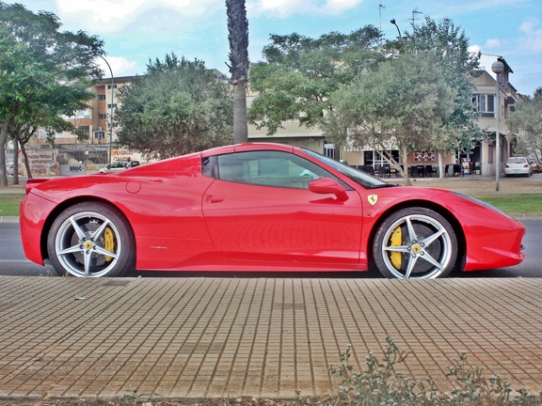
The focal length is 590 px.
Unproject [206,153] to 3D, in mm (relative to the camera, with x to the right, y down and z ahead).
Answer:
(-649, -498, 5921)

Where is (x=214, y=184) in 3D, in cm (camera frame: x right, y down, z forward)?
(-55, -18, 573)

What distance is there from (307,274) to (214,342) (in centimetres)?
285

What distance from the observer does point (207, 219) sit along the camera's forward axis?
558cm

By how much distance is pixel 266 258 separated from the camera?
219 inches

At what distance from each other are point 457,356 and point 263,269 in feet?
8.48

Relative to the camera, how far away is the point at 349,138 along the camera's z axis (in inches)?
1048

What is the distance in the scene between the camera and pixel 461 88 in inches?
1395

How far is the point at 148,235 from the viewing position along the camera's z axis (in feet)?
18.5

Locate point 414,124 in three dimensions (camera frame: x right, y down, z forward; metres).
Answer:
(6.07, -3.33, 24.85)

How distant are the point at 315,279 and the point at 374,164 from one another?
4617 cm

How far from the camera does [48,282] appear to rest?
5459mm

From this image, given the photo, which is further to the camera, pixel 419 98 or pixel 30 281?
pixel 419 98

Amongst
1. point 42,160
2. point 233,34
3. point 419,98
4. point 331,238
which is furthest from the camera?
point 42,160

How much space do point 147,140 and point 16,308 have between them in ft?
95.3

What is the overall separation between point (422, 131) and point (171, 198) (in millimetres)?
20964

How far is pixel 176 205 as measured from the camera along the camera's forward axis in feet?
18.5

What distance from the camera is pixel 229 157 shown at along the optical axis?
19.3ft

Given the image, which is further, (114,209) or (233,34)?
(233,34)

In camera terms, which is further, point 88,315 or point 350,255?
point 350,255

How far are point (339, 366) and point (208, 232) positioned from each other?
9.39 ft

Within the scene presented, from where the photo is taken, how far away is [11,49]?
27.9m

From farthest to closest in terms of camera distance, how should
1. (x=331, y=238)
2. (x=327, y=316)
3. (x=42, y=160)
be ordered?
(x=42, y=160)
(x=331, y=238)
(x=327, y=316)
